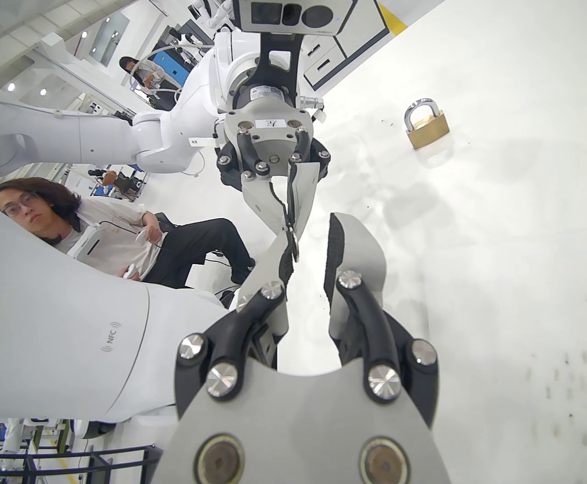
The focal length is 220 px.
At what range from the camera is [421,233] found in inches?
9.56

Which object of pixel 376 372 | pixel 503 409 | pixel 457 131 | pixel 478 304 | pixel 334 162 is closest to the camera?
pixel 376 372

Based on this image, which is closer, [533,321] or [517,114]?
[533,321]

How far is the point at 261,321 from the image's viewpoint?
0.08 meters

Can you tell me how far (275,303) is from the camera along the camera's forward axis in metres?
0.08

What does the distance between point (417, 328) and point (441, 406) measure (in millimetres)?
63

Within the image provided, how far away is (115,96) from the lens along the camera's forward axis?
3444 millimetres

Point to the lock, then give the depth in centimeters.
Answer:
(426, 124), 25.9 centimeters

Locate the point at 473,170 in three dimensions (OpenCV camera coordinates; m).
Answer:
(0.190, -0.069, 0.231)

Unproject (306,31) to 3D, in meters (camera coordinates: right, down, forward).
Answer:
(0.005, -0.127, 0.131)

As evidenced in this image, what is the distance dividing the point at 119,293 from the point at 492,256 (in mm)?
484

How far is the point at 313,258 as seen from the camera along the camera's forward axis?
0.34 m

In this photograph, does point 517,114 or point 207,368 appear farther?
point 517,114

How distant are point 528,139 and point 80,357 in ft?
1.89

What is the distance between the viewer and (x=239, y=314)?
0.08 m

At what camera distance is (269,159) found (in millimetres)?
181

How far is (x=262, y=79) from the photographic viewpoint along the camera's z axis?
0.20 m

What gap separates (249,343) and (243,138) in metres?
0.14
